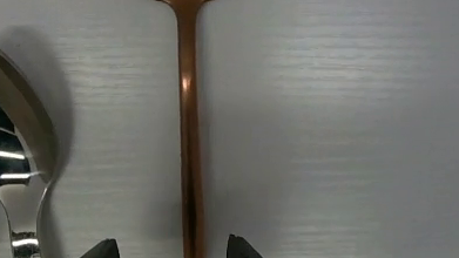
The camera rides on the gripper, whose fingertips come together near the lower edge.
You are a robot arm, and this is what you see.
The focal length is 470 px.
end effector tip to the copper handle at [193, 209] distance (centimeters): 2.2
